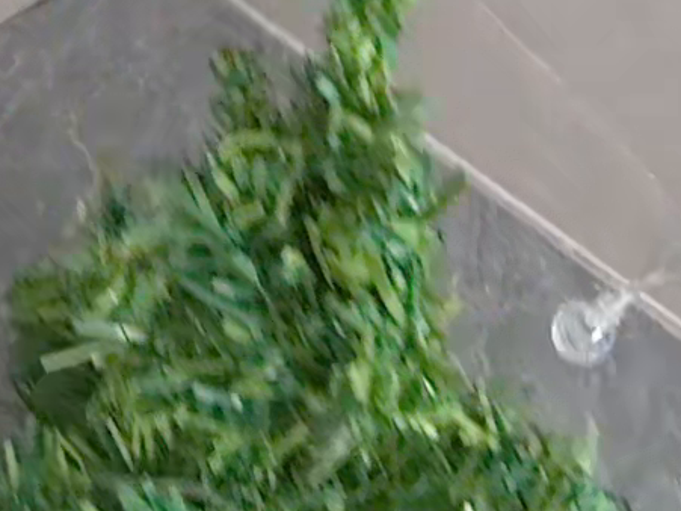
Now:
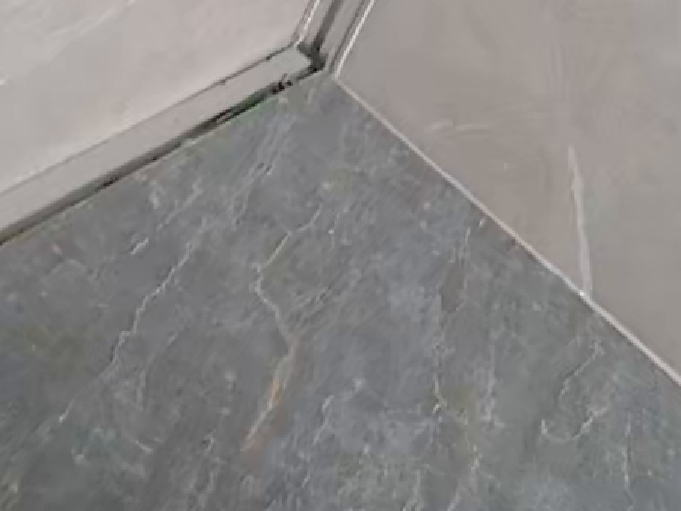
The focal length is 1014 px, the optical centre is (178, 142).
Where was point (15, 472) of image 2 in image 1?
out of view
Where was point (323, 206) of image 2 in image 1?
[136, 61]
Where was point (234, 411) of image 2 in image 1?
[43, 233]
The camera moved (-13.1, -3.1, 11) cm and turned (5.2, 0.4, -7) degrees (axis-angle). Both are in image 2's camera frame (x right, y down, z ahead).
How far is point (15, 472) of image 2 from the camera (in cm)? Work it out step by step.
In image 1: out of view, so can't triangulate
Estimated depth: about 47.4 cm
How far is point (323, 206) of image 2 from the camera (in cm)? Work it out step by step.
In image 1: (136, 61)
Lens distortion: small
Corrected for the turn = (136, 61) rotated by (-5.2, -0.4, 7) degrees = (134, 148)
Parallax in x = 134 - 323 = -189 px
Pixels from centre = 134 - 178 = -44 px
Depth = (focal length * move right - pixels from centre * move ahead) / parallax = (1014 * (-13.1) - (-44) * 11) / (-189) = (-13283.4 - (-484)) / (-189) = -12799.4 / (-189) = 67.7 cm
